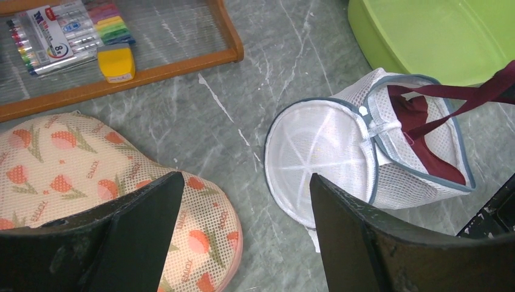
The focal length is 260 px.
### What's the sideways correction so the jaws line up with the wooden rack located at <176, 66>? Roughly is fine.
left by 117 mm

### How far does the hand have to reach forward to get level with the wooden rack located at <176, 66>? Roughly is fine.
about 258 mm

